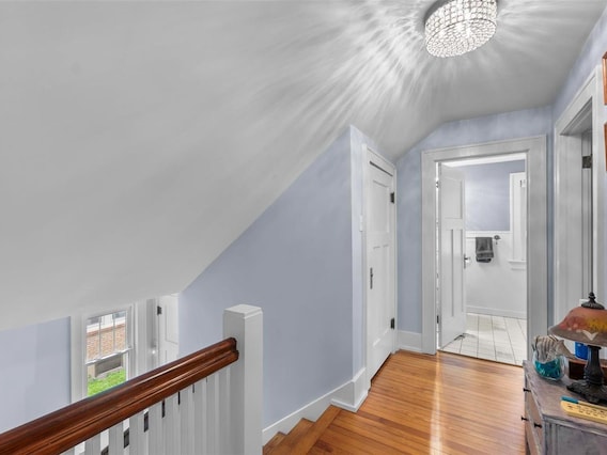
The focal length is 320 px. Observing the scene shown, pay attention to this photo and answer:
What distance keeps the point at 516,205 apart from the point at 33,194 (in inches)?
201

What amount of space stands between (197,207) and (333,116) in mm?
989

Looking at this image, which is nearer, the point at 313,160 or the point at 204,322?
the point at 313,160

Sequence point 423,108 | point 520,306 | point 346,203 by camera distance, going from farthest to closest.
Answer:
point 520,306 > point 423,108 > point 346,203

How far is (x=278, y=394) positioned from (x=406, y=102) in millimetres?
2362

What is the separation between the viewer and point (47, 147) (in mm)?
1064

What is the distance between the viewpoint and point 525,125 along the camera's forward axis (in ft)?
8.93

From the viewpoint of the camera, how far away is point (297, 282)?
233cm

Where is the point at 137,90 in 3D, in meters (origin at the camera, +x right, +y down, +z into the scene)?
(-0.57, -0.47, 1.09)

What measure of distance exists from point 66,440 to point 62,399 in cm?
245

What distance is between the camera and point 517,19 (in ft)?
5.22

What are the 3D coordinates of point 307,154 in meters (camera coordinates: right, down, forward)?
(0.02, -0.48, 2.08)

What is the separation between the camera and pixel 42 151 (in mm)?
1061

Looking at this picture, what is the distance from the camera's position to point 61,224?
1.37 m

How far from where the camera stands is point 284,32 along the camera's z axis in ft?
4.04

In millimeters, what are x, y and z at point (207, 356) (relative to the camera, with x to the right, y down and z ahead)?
(-334, 450, 1105)

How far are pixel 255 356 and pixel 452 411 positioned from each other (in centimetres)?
164

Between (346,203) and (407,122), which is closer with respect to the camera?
(346,203)

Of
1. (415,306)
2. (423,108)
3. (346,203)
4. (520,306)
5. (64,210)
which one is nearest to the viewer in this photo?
(64,210)

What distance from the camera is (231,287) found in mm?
2599

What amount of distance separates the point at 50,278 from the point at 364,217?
193cm

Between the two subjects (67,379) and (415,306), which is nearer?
(67,379)

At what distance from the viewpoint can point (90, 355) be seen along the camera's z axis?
2.84 metres
